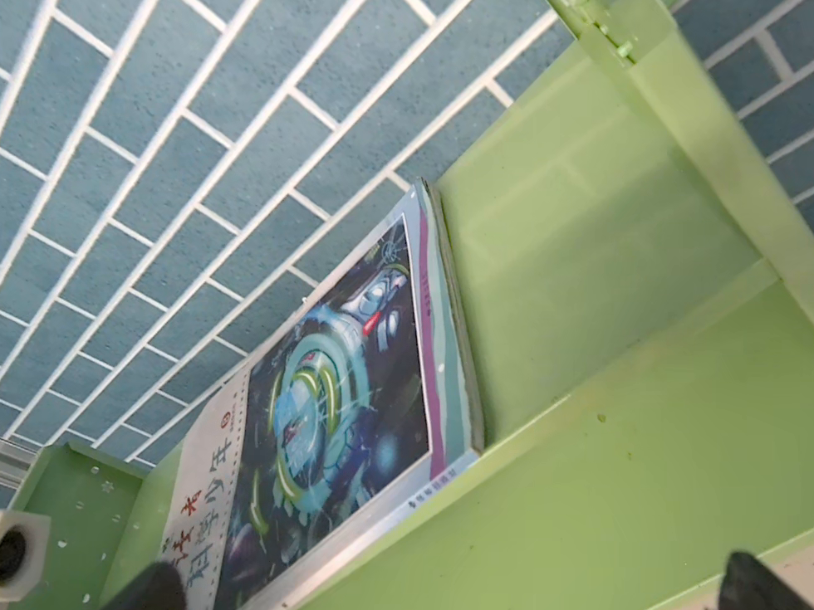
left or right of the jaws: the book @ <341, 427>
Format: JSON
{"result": "left"}
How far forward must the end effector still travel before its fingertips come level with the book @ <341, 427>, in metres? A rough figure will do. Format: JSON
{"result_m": 0.14}
